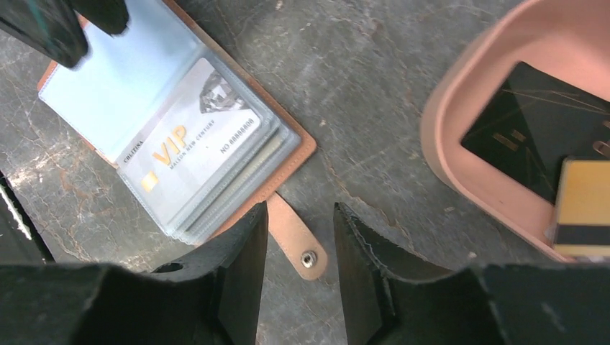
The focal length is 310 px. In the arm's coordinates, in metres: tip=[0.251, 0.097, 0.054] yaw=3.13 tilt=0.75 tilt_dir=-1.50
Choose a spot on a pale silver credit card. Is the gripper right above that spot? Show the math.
Pale silver credit card: at (202, 125)
Spot straight below the gripper: (306, 190)
Error right in the picture ≈ -0.057 m
Error up in the picture ≈ 0.040 m
Picture right, in the arm's axes = (cos(yaw), sin(yaw)) = (cos(3.13), sin(3.13)) = (-1.000, 0.012)
Picture up, in the arm's axes = (-sin(yaw), cos(yaw)) = (-0.012, -1.000)
Move = error right × picture right + error up × picture up = -0.057 × (-1.000, 0.012) + 0.040 × (-0.012, -1.000) = (0.057, -0.041) m
Target = tip + move = (0.251, 0.097) + (0.057, -0.041) = (0.308, 0.056) m
Length of the move = √(0.057² + (-0.041)²) = 0.070 m
Lined up (within 0.02 m)? 0.070 ≥ 0.02, so no
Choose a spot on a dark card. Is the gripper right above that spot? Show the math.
Dark card: at (539, 125)
Spot straight below the gripper: (306, 190)
Error right in the picture ≈ 0.129 m
Error up in the picture ≈ 0.040 m
Picture right, in the arm's axes = (cos(yaw), sin(yaw)) = (cos(3.13), sin(3.13)) = (-1.000, 0.012)
Picture up, in the arm's axes = (-sin(yaw), cos(yaw)) = (-0.012, -1.000)
Move = error right × picture right + error up × picture up = 0.129 × (-1.000, 0.012) + 0.040 × (-0.012, -1.000) = (-0.129, -0.038) m
Target = tip + move = (0.251, 0.097) + (-0.129, -0.038) = (0.122, 0.059) m
Length of the move = √((-0.129)² + (-0.038)²) = 0.134 m
Lined up (within 0.02 m)? 0.134 ≥ 0.02, so no
